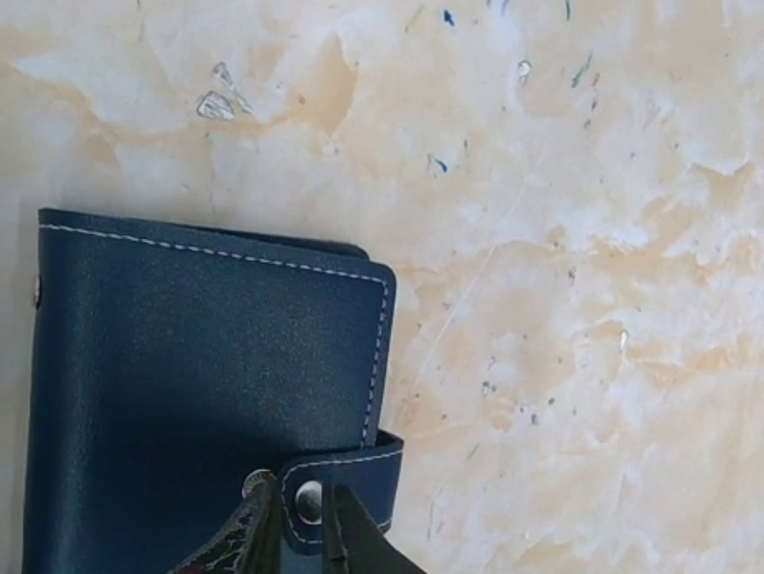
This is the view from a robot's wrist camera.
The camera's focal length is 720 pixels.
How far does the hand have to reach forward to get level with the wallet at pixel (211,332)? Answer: 1.0 inches
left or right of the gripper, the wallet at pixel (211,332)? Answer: left
